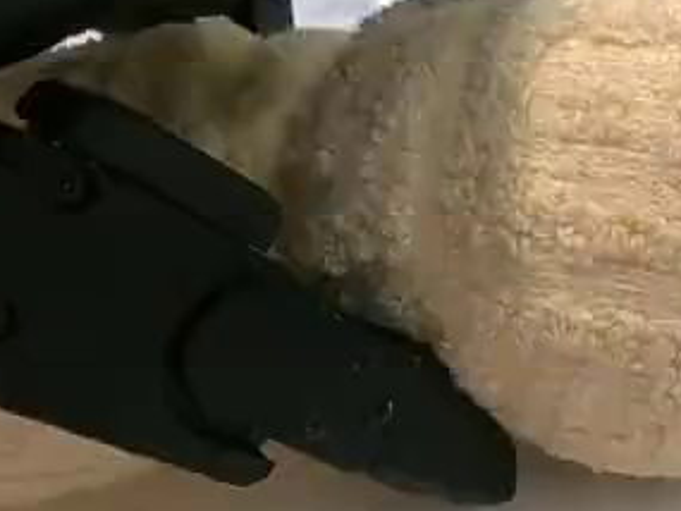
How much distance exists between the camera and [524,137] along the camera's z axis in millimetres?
96

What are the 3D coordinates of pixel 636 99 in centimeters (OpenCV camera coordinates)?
(3.0, -1.6, 9.1)

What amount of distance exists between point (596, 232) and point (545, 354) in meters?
0.015

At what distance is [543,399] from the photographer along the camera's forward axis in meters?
0.104

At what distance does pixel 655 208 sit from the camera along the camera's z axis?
3.56 inches

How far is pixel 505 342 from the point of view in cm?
10.1

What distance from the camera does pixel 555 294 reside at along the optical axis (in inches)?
3.79

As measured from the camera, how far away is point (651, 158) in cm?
9.1

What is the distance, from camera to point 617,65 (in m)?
0.093

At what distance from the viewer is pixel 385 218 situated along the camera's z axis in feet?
0.352

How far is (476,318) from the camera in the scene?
0.337ft

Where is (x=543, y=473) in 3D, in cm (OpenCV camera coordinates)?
(3.0, 3.2, 14.1)

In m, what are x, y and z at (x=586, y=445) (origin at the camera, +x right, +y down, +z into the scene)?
(0.028, 0.021, 0.107)

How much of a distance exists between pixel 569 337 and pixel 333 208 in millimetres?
32
